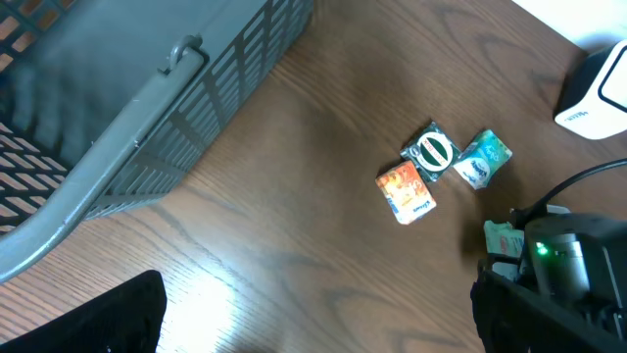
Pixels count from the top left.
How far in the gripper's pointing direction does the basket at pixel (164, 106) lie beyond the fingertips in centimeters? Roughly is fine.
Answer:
11
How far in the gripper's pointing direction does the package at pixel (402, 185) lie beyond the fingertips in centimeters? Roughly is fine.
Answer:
31
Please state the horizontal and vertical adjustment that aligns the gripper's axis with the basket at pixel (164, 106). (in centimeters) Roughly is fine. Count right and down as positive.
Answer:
(-9, -3)
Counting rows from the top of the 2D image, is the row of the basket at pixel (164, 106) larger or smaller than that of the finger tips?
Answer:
smaller
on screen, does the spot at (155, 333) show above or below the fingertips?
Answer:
below
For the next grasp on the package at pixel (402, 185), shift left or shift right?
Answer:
right
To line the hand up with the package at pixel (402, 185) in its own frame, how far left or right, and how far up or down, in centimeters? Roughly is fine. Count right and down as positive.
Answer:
(12, 13)
